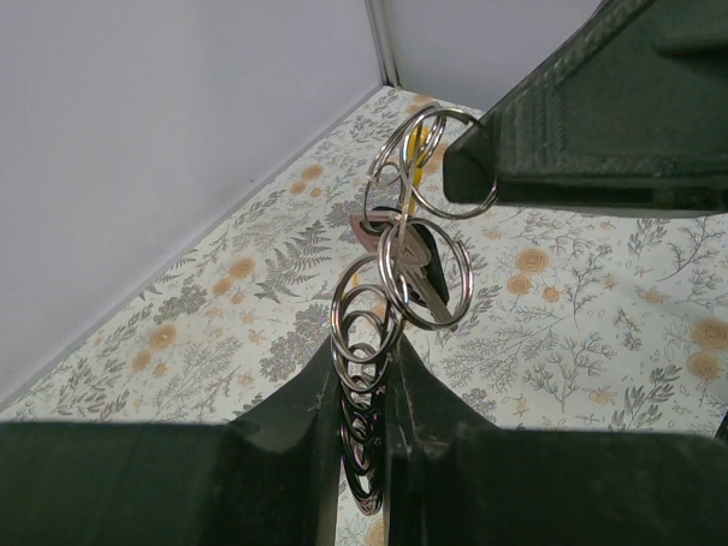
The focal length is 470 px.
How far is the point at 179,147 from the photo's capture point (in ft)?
2.347

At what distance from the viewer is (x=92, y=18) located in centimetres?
56.9

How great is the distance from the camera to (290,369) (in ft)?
1.873

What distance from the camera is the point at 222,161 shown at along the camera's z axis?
77.7 cm

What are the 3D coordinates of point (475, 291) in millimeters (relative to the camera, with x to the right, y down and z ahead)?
(138, 23, 575)

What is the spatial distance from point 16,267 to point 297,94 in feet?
1.661

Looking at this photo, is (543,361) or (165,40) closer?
(543,361)

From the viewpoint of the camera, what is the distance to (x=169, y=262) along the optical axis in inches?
29.68

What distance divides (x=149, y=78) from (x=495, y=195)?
2.214 ft

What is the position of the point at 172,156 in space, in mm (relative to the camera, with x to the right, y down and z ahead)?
(-289, -175, 713)

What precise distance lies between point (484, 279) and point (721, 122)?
513 mm

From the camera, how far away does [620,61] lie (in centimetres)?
7.7

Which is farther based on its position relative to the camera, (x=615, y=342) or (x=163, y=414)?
(x=163, y=414)

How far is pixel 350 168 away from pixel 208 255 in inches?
10.63

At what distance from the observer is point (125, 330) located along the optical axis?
0.684 m

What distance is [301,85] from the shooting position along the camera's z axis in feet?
2.724

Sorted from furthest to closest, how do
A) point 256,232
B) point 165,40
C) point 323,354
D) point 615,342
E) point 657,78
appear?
1. point 256,232
2. point 165,40
3. point 615,342
4. point 323,354
5. point 657,78

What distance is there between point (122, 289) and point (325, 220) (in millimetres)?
336

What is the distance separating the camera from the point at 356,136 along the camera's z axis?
0.845m

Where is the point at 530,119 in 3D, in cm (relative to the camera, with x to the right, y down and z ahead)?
(3.0, -2.8, 8.4)

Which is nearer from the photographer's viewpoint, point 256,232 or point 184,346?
point 184,346

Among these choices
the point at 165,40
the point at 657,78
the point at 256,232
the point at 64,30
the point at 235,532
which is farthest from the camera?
the point at 256,232
